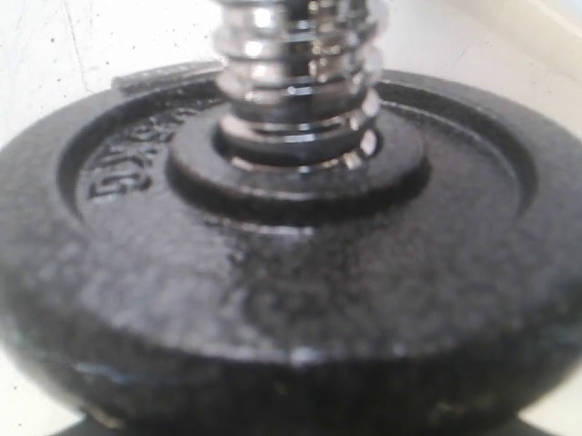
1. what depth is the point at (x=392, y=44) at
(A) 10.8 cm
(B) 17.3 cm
(B)
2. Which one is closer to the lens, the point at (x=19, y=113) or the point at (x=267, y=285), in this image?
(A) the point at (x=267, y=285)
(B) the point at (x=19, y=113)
(A)
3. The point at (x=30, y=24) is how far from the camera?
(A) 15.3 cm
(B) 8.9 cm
(A)
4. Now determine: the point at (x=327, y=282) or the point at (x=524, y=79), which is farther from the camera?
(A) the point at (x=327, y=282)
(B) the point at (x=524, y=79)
(B)
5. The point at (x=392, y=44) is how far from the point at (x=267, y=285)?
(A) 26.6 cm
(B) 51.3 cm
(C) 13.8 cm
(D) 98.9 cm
(C)
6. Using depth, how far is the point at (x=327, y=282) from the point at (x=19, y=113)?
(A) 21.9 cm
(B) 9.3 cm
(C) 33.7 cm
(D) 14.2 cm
(D)
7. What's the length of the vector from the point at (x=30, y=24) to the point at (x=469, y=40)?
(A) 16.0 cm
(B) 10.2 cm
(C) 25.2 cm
(A)
